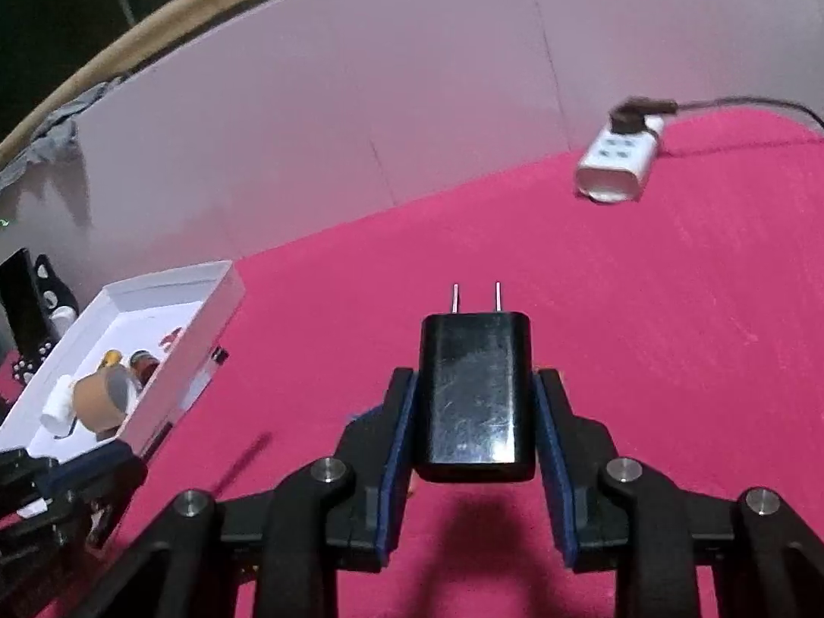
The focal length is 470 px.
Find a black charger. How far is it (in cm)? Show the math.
Pixel: (473, 405)
Edges: (417, 383), (532, 381)
Span in the image = sqrt((532 - 417)^2 + (383 - 381)^2) = 115 px
Actual span: about 2.7 cm
Distance from the camera = focal length * actual span / span in the image = 470 * 2.7 / 115 = 11.0 cm
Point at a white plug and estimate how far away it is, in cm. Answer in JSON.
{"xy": [612, 171], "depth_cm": 36.6}
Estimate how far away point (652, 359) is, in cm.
23.9
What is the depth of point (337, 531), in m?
0.063
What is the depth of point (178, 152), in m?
0.427
